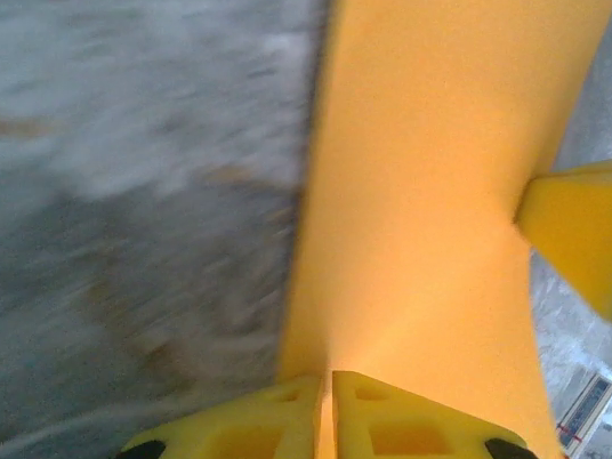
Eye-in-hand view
Along the camera's viewing axis, the surface at column 178, row 417 is 7 cm out.
Measured from the camera, the surface at column 235, row 336 is 7 cm away.
Between the surface at column 373, row 113 and the surface at column 351, row 365, the lens is nearest to the surface at column 373, row 113.
Comparing how far the surface at column 339, row 274 and the surface at column 579, row 420 are from the camera, the farther is the surface at column 579, row 420.
